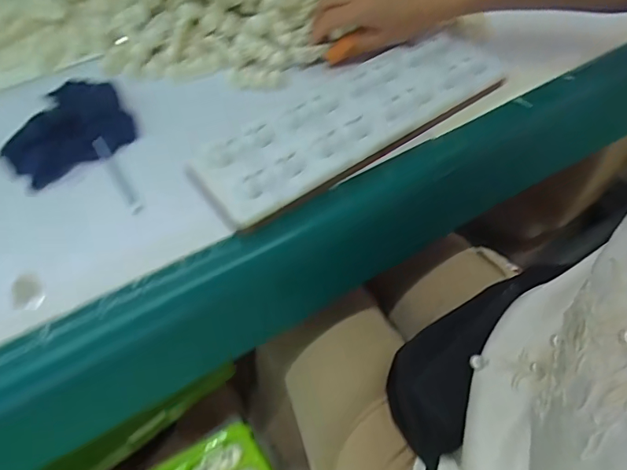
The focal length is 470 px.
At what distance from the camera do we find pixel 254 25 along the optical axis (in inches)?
19.96

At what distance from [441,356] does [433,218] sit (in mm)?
148

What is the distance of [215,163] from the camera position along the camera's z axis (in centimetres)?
40.4

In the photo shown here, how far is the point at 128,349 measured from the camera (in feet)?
1.165

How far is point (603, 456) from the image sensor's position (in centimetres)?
20.1

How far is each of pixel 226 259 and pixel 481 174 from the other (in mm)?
263

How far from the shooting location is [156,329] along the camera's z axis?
1.185 ft

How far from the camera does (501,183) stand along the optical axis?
0.485 metres

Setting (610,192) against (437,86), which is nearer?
(437,86)

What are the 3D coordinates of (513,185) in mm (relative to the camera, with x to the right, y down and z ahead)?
(205, -51, 496)

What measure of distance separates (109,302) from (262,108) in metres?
0.221

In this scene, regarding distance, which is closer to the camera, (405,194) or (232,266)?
(232,266)

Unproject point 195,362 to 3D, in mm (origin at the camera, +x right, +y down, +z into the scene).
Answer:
(-97, 105, 384)

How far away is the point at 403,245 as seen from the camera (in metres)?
0.461

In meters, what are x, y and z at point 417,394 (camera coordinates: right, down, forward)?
(0.079, 0.123, 0.366)

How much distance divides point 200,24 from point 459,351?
446mm

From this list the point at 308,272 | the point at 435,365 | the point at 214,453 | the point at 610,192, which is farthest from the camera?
the point at 610,192

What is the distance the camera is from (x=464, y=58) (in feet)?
1.564

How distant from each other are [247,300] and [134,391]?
11.2cm

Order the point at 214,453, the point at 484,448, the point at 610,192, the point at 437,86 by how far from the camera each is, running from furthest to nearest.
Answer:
the point at 610,192 → the point at 214,453 → the point at 437,86 → the point at 484,448

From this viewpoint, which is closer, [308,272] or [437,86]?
[308,272]

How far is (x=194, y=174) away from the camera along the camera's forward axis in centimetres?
41.2

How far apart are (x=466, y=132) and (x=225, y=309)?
0.894 feet
